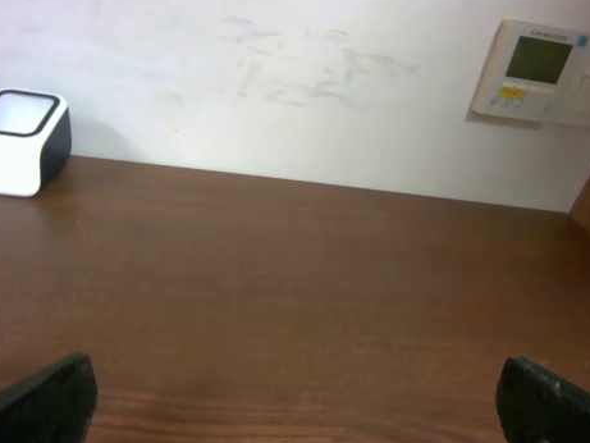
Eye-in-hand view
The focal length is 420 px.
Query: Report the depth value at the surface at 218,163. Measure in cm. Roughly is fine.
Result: 62 centimetres.
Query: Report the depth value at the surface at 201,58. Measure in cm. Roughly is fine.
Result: 55 centimetres.
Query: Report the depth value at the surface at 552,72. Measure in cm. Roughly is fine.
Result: 61 centimetres.
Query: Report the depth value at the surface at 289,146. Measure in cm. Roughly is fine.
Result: 62 centimetres.
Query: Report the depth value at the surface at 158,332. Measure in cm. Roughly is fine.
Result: 33 centimetres.
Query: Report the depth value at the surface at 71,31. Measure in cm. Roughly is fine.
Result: 52 centimetres.
